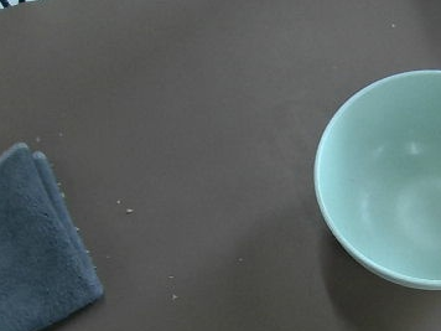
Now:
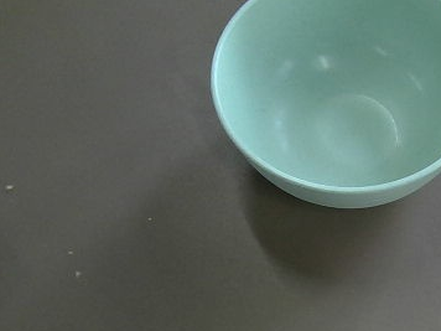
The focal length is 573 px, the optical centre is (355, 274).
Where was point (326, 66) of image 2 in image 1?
[415, 151]
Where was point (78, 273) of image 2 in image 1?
[175, 296]
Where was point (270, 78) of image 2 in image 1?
[364, 156]
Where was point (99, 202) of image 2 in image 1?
[201, 237]
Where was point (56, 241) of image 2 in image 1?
[161, 264]
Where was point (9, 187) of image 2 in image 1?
[129, 210]
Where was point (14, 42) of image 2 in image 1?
[150, 79]
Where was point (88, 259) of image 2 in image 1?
[185, 286]
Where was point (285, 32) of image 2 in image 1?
[384, 119]
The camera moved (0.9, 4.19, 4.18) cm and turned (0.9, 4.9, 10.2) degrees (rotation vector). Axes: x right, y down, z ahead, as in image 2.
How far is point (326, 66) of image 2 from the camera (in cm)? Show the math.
Same point in image 1: (415, 151)
Lens distortion: small
Without the rotation = (415, 151) rotated by (-0.9, -4.9, -10.2) degrees = (344, 156)
Disparity in y = 156 - 66 = 90 px
Pixels from centre = 156 - 274 = -118 px
Depth = (focal length * move down - pixels from centre * move ahead) / disparity = (573 * 4.19 - (-118) * 4.18) / 90 = (2400.87 - (-493.24)) / 90 = 2894.11 / 90 = 32.2 cm
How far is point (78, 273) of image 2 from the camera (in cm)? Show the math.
Same point in image 1: (175, 296)
Lens distortion: small
Without the rotation = (175, 296) rotated by (-0.9, -4.9, -10.2) degrees = (127, 343)
Disparity in y = 343 - 273 = 70 px
Pixels from centre = 343 - 274 = 69 px
Depth = (focal length * move down - pixels from centre * move ahead) / disparity = (573 * 4.19 - 69 * 4.18) / 70 = (2400.87 - 288.42) / 70 = 2112.45 / 70 = 30.2 cm
